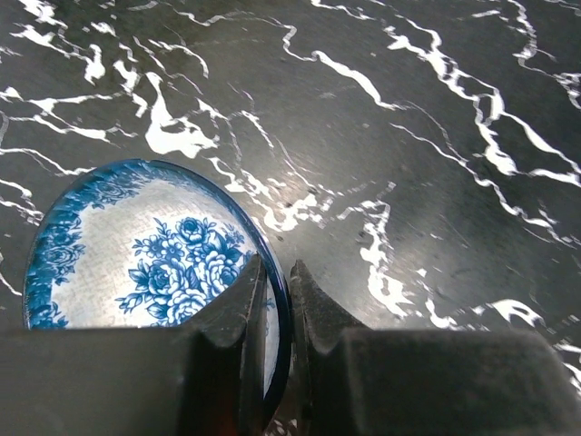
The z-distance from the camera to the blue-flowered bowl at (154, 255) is 0.164 m.
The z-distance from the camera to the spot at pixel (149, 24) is 0.211 m.
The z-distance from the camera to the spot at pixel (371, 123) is 0.211 m.
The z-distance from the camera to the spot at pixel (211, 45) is 0.211 m.
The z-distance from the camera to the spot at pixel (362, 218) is 0.203 m.
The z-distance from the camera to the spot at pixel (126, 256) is 0.162 m.
